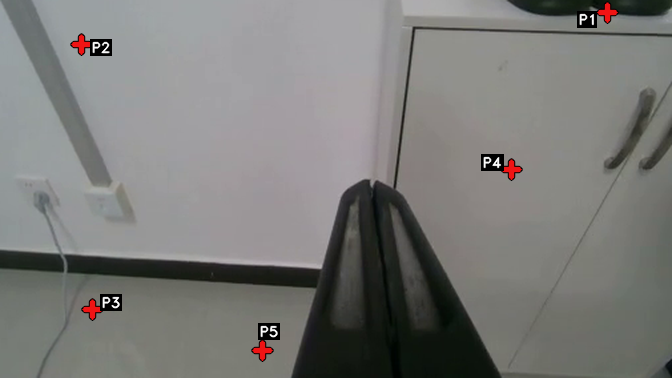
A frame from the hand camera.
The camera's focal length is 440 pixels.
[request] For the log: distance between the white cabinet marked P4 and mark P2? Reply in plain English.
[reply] approx 74 centimetres
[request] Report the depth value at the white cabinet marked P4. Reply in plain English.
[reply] 52 centimetres or so.
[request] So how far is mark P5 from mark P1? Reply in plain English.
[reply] That's roughly 91 centimetres.
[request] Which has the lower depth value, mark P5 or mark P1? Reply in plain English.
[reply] Mark P1.
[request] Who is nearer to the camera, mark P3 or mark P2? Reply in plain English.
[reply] Mark P2 is closer to the camera.
